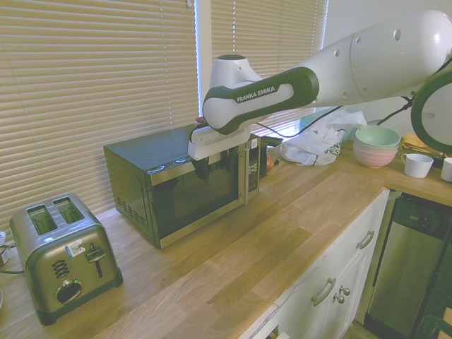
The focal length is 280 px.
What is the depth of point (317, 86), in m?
0.44
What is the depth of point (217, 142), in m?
0.74
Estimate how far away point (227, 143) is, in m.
0.78
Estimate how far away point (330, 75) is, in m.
0.43
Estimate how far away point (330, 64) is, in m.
0.42
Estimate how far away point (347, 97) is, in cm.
43.9
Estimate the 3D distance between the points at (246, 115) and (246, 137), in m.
0.30
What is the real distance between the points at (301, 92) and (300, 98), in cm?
1.0
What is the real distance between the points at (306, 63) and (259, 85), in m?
0.08
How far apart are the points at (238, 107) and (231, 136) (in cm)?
24.7
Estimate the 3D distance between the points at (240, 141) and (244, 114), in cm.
28.6
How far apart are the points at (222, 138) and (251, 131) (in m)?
0.10
